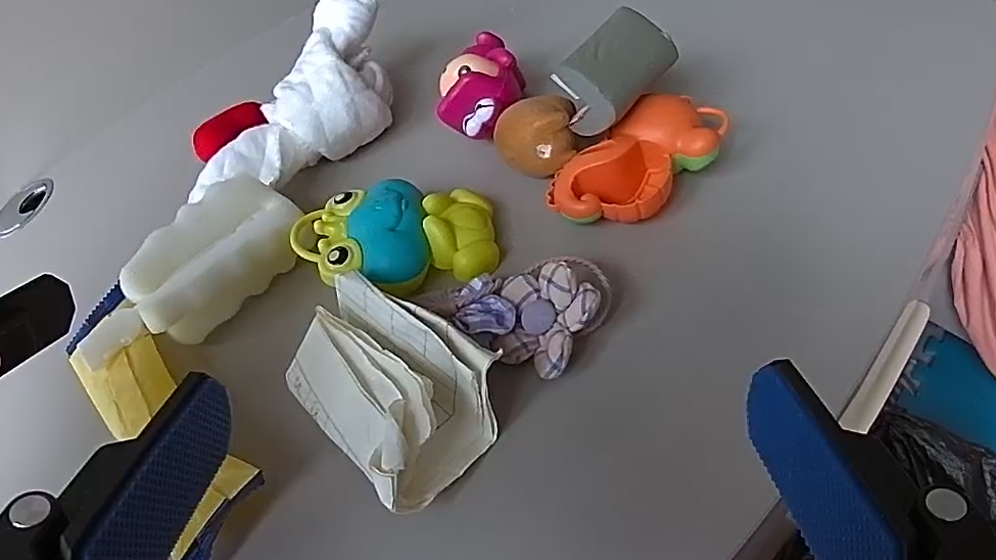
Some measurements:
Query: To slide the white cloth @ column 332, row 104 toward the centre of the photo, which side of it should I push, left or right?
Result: Left.
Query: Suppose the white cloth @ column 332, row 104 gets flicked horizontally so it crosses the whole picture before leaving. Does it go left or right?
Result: Right.
